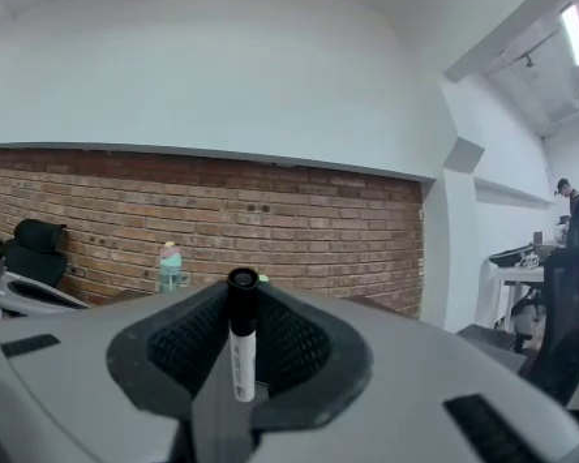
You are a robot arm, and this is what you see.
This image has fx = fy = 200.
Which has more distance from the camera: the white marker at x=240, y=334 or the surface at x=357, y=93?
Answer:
The surface at x=357, y=93
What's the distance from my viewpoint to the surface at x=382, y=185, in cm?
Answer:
116.1 cm
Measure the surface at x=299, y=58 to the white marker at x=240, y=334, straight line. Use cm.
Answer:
129.1 cm
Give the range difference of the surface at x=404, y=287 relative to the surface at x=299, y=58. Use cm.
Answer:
34.3 cm
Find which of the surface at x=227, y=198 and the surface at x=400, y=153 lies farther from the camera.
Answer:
The surface at x=400, y=153
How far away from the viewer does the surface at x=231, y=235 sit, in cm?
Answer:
90.0 cm
